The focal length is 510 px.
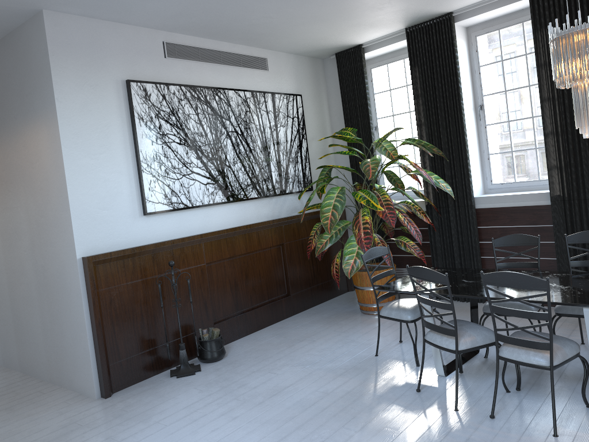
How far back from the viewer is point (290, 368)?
4.51 meters

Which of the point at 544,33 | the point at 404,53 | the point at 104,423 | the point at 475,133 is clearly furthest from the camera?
the point at 404,53

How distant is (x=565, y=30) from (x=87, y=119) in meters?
3.75

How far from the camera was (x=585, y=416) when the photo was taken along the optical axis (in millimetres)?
3105

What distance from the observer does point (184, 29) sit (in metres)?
5.19

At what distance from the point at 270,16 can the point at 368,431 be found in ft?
12.7

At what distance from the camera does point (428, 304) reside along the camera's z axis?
354cm

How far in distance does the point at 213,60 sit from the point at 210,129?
1.10m

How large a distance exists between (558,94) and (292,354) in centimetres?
365

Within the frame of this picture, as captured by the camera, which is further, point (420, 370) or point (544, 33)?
point (544, 33)

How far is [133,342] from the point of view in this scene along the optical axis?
4.61 metres

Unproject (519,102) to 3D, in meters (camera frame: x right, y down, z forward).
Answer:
(2.52, -1.10, 5.71)

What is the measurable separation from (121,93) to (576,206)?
451cm

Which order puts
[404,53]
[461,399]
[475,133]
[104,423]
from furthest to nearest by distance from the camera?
1. [404,53]
2. [475,133]
3. [104,423]
4. [461,399]

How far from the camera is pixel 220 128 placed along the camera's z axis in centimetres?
560

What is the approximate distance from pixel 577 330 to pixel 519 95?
2.59 metres

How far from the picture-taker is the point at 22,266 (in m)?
5.04

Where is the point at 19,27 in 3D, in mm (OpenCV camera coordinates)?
(-2449, -1536, 4536)

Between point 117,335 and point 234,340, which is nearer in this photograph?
point 117,335

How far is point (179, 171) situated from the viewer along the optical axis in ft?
16.8

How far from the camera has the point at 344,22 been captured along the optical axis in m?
5.62

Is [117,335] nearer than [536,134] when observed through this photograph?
Yes

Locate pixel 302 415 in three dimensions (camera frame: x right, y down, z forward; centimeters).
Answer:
(5, 151, 358)
